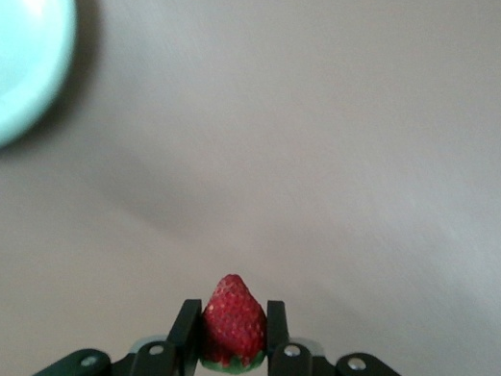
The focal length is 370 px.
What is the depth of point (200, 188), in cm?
28.0
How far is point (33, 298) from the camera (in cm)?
29.9
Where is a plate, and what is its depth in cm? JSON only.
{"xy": [11, 11], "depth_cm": 26.9}
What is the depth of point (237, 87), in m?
0.27
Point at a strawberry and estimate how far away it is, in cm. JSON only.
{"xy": [233, 316], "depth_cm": 14.1}
